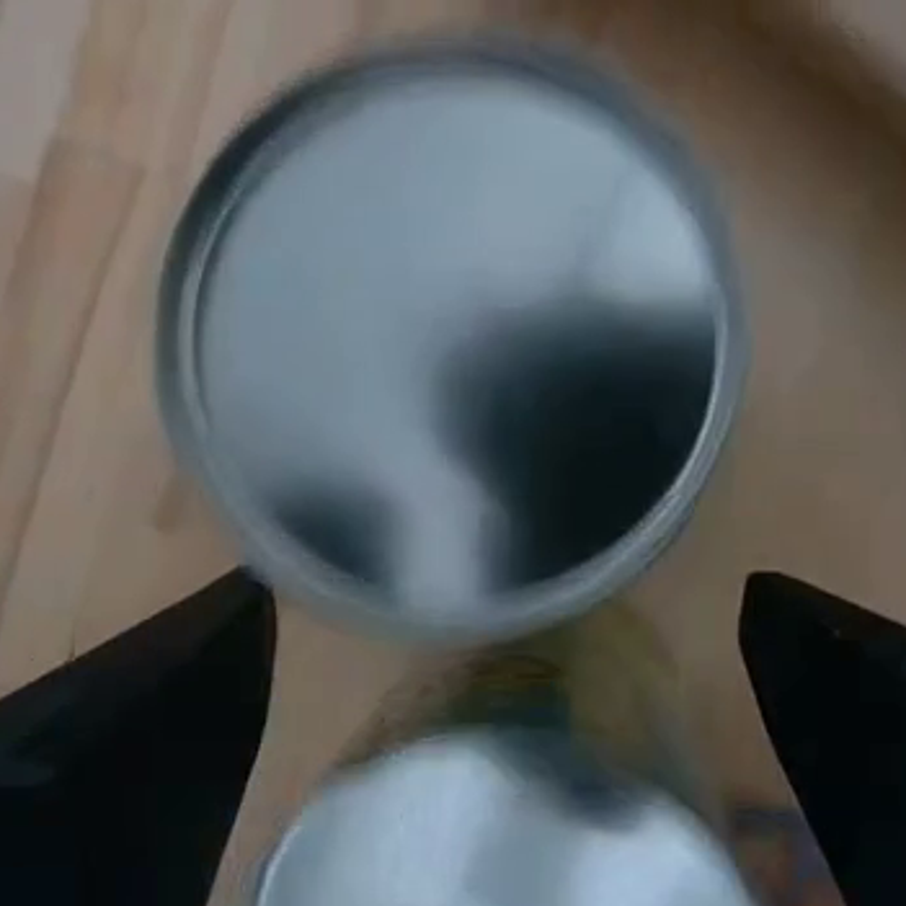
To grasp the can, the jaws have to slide left.
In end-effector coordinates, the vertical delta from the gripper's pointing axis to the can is 37 mm up.
